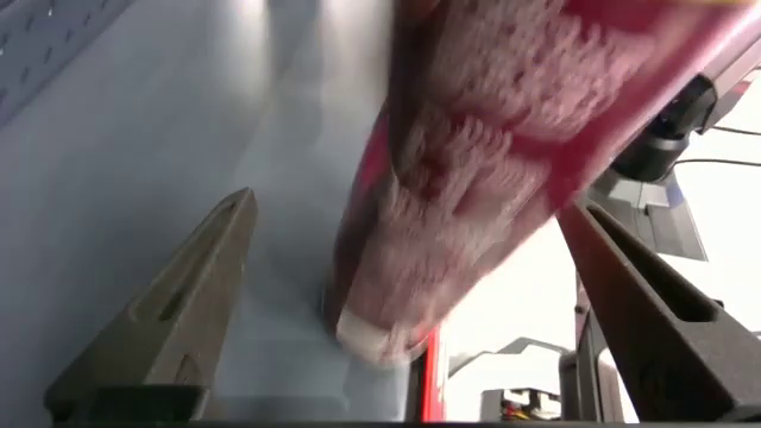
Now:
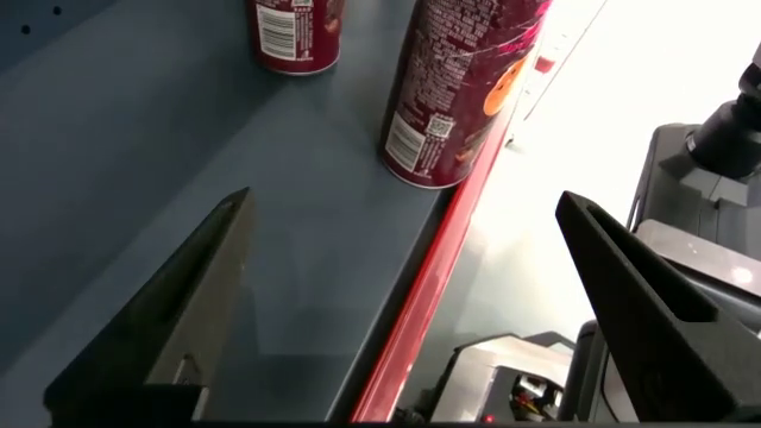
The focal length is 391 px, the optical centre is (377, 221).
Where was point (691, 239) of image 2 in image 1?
hidden
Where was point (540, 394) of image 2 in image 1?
[526, 401]
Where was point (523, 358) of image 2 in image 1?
[502, 371]
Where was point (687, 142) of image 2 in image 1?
hidden
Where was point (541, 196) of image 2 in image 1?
hidden
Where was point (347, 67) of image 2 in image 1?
[265, 214]
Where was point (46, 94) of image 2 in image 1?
out of view
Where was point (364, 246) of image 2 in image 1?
out of view
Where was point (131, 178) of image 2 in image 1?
out of view
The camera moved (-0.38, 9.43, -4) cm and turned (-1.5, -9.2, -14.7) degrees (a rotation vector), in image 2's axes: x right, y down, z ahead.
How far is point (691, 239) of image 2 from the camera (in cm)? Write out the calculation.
Match in image 1: hidden, so can't triangulate
Depth by eye ≈ 45.0 cm
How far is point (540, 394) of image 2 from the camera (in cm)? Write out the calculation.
Match in image 1: (526, 401)
Lens distortion: small
Without the rotation = (526, 401) rotated by (1.5, 9.2, 14.7) degrees = (546, 442)
Shift in y = 442 - 394 = 48 px
Pixels from centre = 442 - 221 = 221 px
Depth = (focal length × move down - pixels from centre × move ahead) / shift = (391 × 9.43 - 221 × (-4)) / 48 = (3687.13 - (-884)) / 48 = 4571.13 / 48 = 95.2 cm
